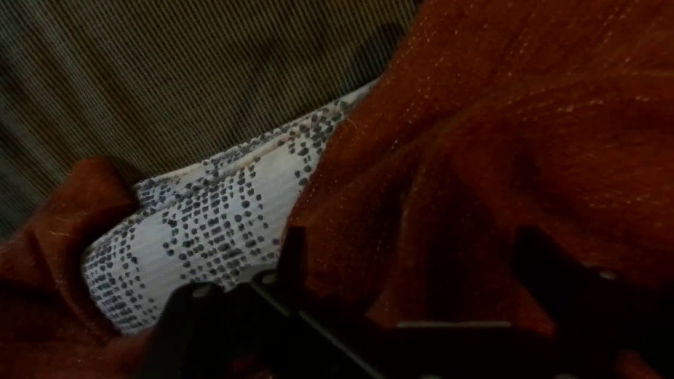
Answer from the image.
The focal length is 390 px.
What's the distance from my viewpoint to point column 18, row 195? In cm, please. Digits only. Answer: 44.7
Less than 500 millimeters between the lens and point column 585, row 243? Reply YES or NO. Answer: YES
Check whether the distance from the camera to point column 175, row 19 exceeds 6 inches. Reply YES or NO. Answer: YES
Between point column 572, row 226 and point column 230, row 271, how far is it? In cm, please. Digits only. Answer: 21.3
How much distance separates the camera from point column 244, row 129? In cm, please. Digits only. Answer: 40.7
